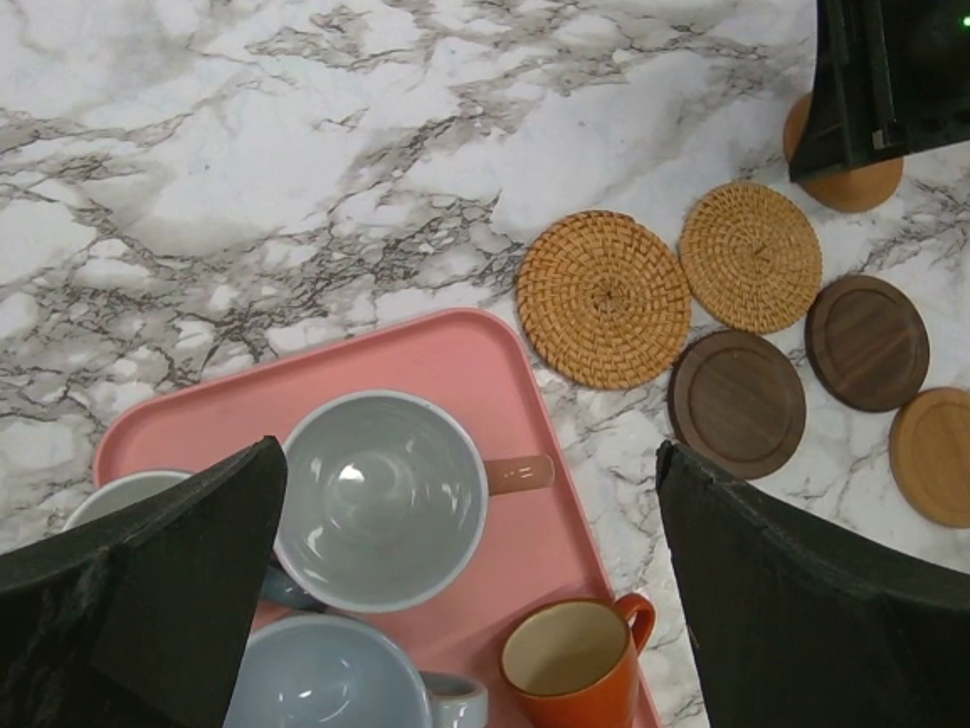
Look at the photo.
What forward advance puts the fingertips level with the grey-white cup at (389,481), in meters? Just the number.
0.077

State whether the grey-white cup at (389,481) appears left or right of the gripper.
left

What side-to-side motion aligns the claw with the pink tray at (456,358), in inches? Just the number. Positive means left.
0.6

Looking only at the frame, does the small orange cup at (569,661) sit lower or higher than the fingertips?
lower

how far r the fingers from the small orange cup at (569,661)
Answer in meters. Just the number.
0.210

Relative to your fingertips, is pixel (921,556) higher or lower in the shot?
lower

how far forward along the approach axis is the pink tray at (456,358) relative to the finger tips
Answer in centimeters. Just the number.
15.8

